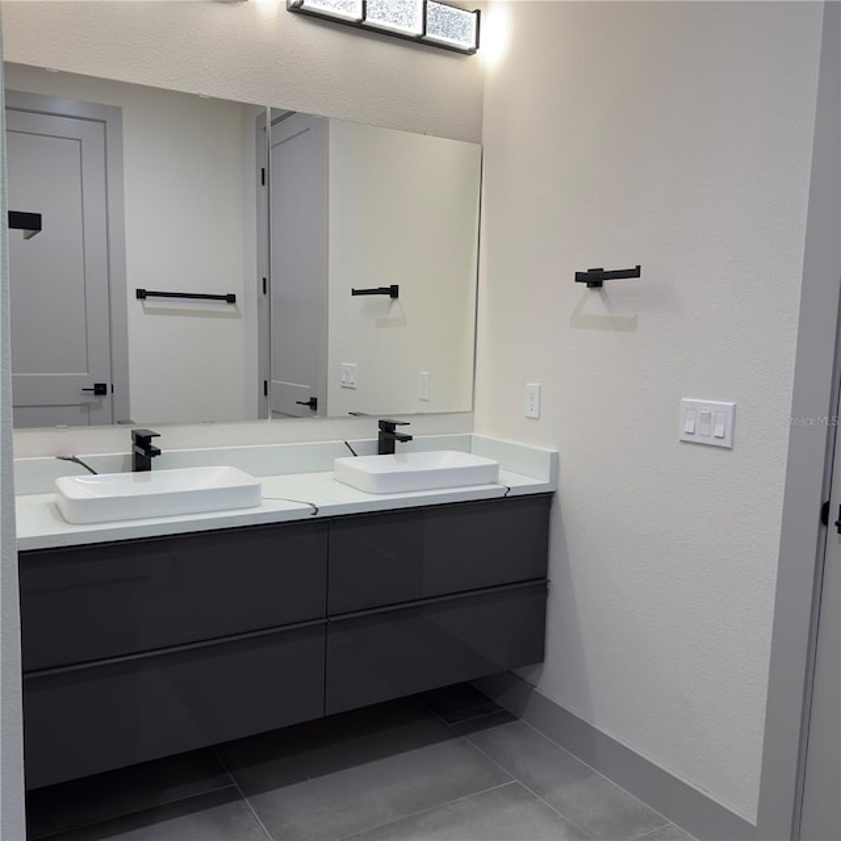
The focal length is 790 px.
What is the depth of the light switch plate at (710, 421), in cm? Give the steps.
Edge pixels: (679, 423), (735, 423)
Physical span ≈ 13.8 cm
Span in the image = 735 - 679 = 56 px
Distance from the camera = focal length × physical span / span in the image = 790 × 13.8 / 56 = 194.7 cm
